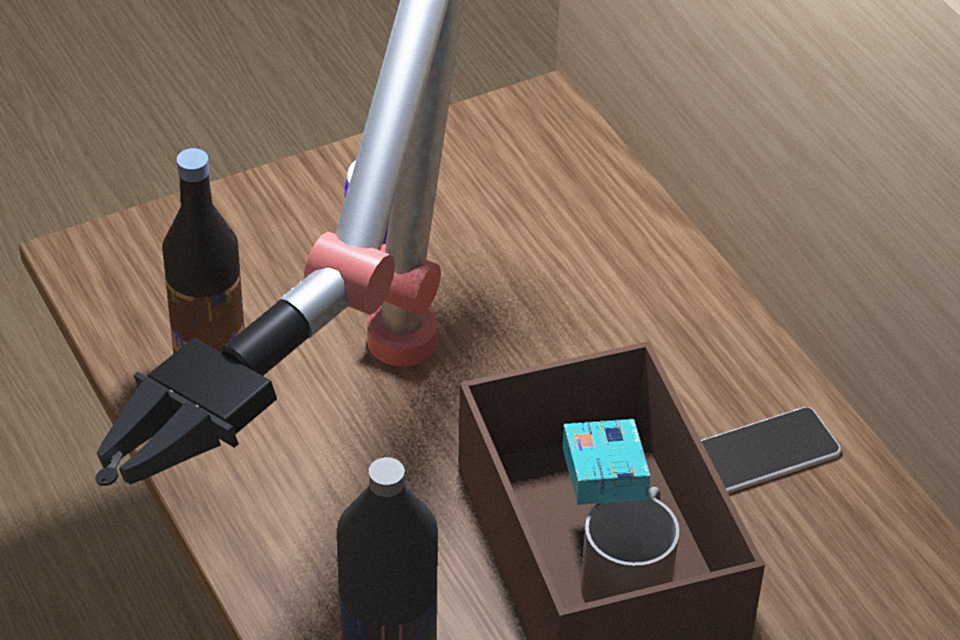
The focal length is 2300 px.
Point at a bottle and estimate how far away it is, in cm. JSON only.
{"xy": [387, 561], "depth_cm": 195.4}
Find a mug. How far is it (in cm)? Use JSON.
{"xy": [630, 543], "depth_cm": 225.5}
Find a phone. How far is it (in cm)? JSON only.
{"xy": [771, 448], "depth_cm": 236.5}
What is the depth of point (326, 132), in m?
3.650
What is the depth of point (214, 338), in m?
2.345
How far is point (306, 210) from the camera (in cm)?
261.6
